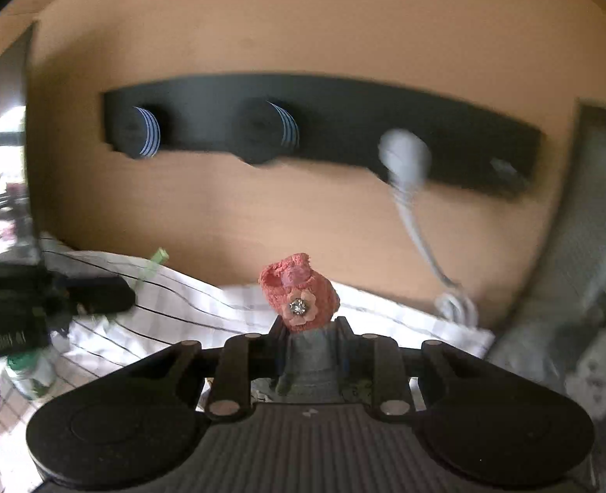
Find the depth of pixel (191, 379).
7.3 centimetres
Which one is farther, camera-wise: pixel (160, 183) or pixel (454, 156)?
pixel (160, 183)
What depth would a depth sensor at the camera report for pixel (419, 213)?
27.5 centimetres
